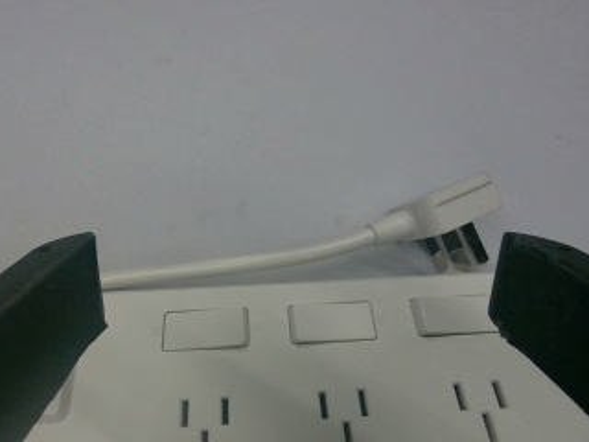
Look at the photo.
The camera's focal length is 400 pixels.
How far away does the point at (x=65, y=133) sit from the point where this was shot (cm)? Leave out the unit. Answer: 21.3
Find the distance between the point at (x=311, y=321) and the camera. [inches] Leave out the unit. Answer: 5.5
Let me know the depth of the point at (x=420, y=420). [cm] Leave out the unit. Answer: 12.6
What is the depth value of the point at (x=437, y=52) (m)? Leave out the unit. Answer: 0.269
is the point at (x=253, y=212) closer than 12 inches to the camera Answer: yes
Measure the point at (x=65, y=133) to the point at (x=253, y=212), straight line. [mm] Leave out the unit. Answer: 119
